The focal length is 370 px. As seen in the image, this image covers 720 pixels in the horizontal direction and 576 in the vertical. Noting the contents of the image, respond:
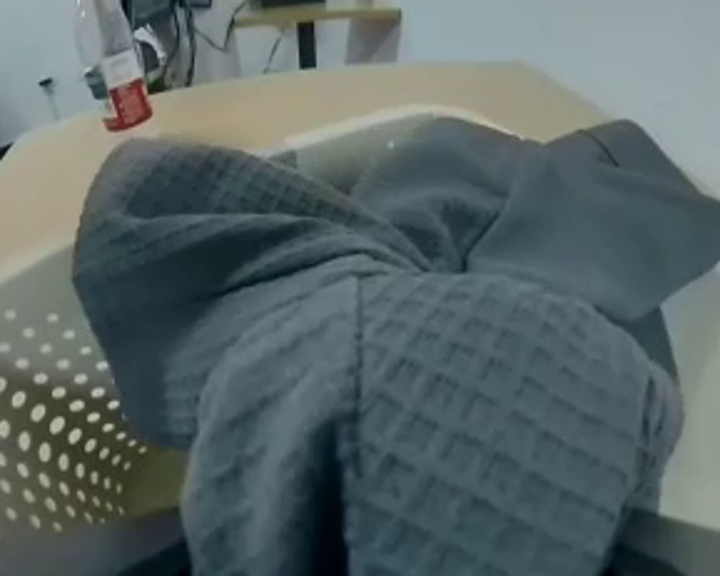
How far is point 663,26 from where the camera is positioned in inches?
17.18

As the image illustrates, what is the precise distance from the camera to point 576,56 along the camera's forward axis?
63.6 cm

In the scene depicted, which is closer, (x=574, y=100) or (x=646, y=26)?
(x=646, y=26)

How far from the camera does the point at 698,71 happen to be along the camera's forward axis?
1.344 ft

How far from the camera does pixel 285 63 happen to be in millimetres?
2323

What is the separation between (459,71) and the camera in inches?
27.07

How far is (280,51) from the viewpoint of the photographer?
88.61 inches

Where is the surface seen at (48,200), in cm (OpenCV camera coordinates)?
(-39.1, -10.8, 40.0)

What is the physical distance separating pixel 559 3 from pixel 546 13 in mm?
44

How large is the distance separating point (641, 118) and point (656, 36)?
0.150 m

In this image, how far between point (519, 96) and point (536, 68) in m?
0.244

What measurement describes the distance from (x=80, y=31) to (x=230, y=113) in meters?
0.241

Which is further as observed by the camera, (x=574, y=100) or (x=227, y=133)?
(x=574, y=100)

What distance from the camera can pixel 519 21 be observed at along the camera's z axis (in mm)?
753

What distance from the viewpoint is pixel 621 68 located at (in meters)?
0.548

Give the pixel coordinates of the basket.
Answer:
(18, 395)

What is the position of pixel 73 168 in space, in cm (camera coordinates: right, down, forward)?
(-39.9, -16.4, 45.0)

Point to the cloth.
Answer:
(417, 395)

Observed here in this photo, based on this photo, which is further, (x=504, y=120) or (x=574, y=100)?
(x=574, y=100)
